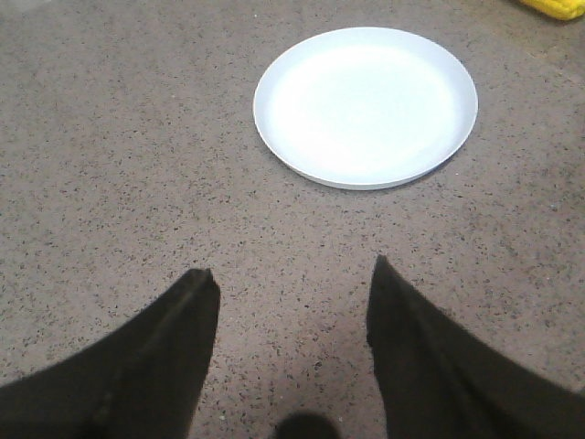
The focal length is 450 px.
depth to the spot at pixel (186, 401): 0.098 m
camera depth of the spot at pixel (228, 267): 0.322 m
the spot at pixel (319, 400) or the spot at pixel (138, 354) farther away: the spot at pixel (319, 400)
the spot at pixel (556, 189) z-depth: 0.331 m
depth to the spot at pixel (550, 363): 0.265 m
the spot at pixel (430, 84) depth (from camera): 0.398 m
